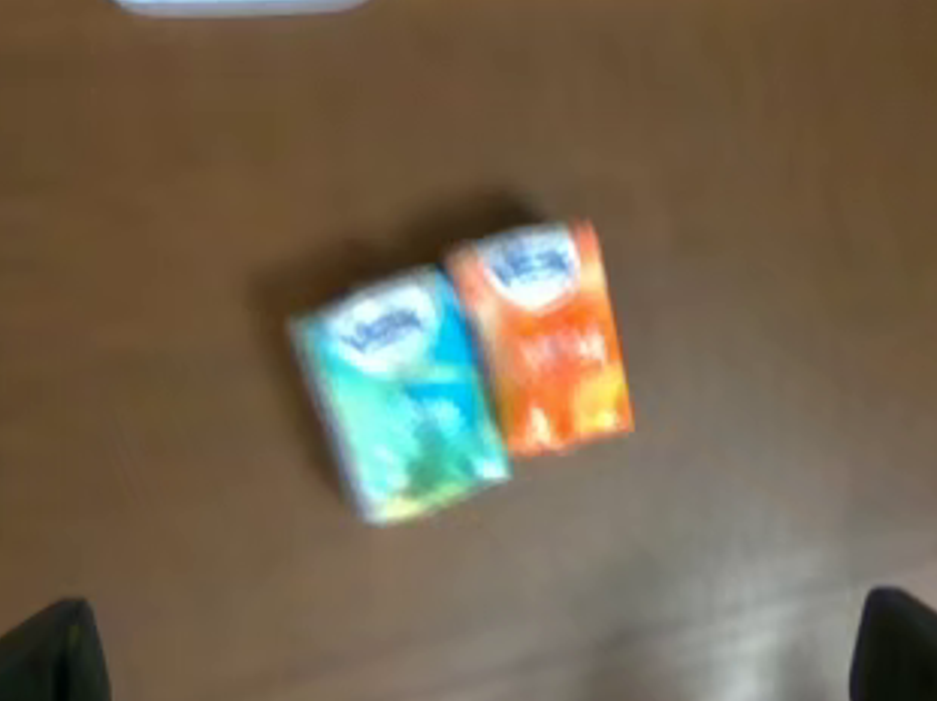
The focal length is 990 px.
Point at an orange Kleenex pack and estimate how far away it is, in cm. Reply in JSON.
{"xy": [527, 273], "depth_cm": 34.2}
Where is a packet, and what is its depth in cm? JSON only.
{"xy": [385, 355], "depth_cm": 32.5}
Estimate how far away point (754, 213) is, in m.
0.416
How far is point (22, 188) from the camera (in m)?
0.313
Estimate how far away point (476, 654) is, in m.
0.366
